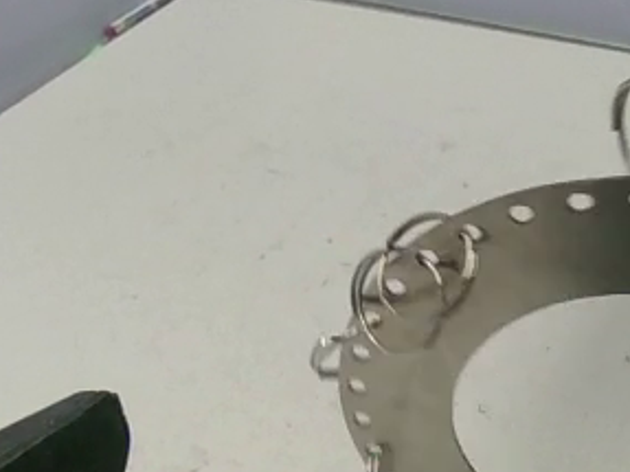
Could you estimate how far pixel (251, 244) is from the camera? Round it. Somewhere near 66 cm.
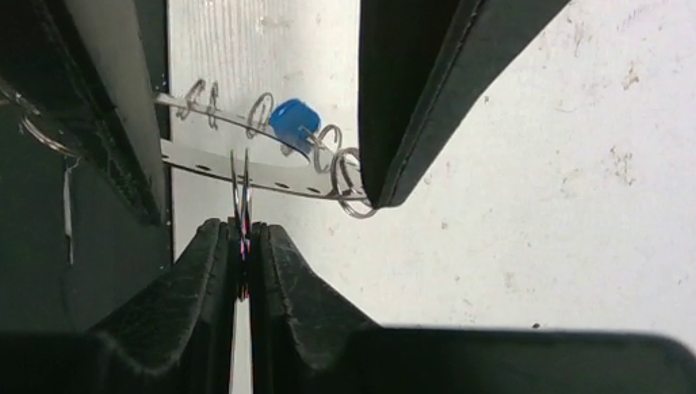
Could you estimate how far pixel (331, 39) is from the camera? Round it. Somewhere near 37 cm.
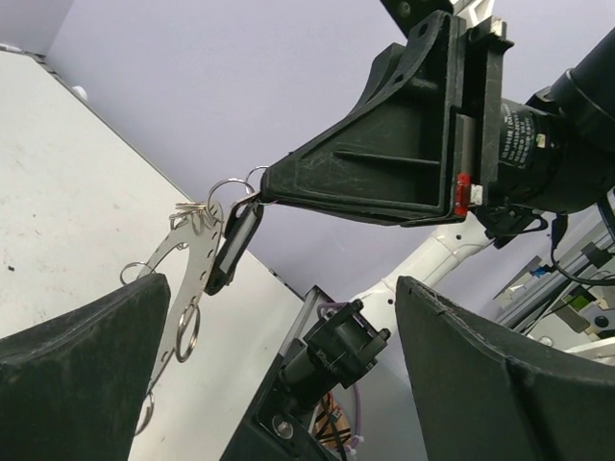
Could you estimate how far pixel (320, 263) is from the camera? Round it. Somewhere near 83 cm.
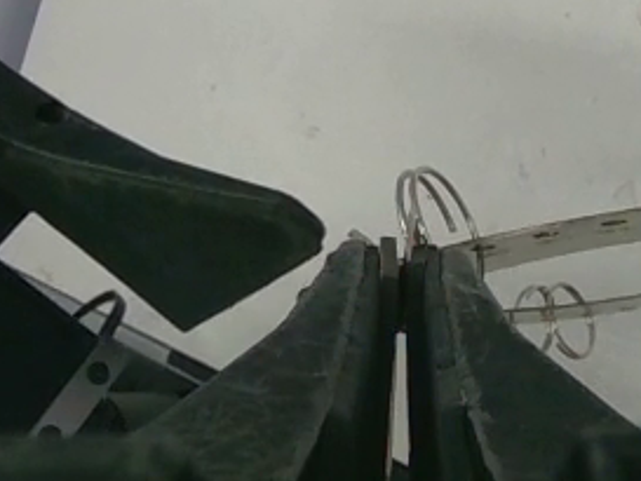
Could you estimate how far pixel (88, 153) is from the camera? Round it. Somewhere near 24 cm.
